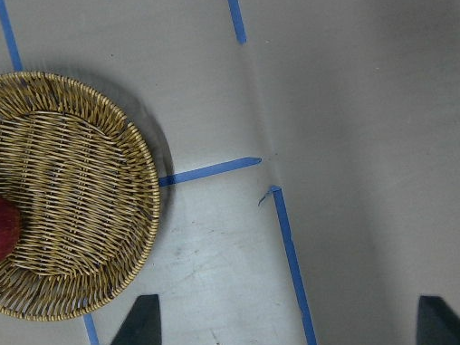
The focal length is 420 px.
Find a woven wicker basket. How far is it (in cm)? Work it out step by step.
Location: (40, 139)
Edges: (56, 75), (56, 320)
Size in the image = 320 - 75 = 245 px
Actual size: about 24.7 cm
Distance = focal length * actual size / size in the image = 420 * 24.7 / 245 = 42.3 cm
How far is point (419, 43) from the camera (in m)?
0.422
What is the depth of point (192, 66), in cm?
43.3
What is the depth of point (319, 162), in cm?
44.2
